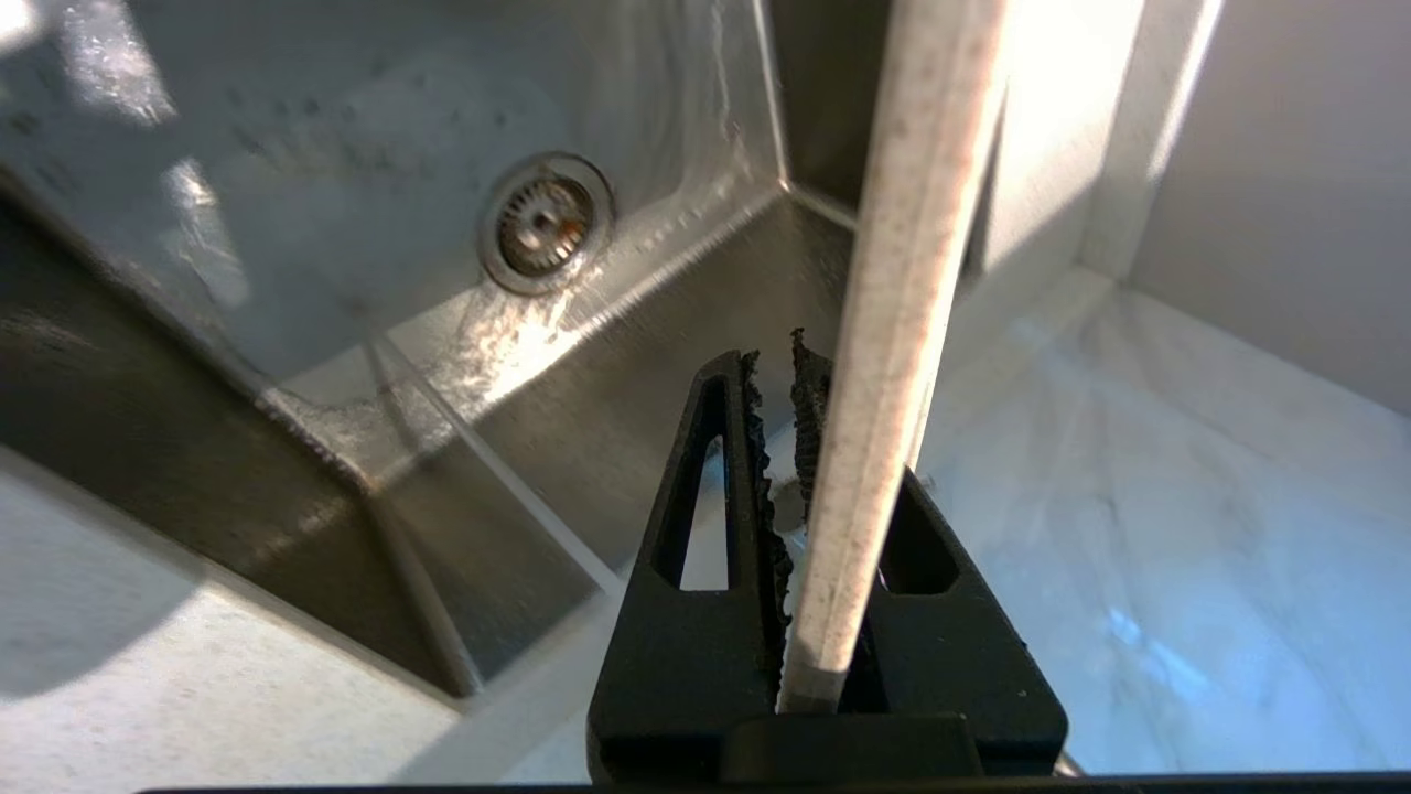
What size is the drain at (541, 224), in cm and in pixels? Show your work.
True size ≈ 11.5 cm
Edges: (490, 274), (596, 172)
Apparent size = √((596 - 490)² + (274 - 172)²) = 147 px
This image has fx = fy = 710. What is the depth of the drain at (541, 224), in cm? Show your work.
Distance from the camera = focal length × true size / apparent size = 710 × 11.5 / 147 = 55.5 cm
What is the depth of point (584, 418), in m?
0.58
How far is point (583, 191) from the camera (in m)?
0.56
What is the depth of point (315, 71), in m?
0.40
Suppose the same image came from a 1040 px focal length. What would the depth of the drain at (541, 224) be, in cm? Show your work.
Distance from the camera = focal length × true size / apparent size = 1040 × 11.5 / 147 = 81.4 cm
